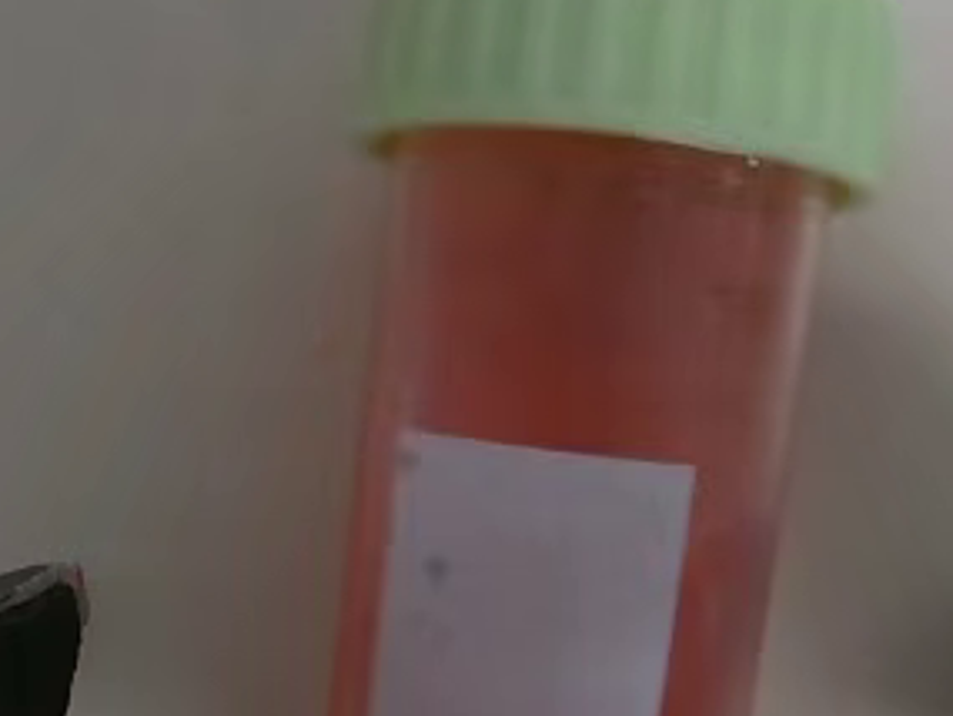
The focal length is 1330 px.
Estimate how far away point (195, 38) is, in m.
0.10
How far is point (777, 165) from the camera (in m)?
0.08
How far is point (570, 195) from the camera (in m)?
0.08
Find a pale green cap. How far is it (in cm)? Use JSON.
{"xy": [616, 25], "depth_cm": 7.7}
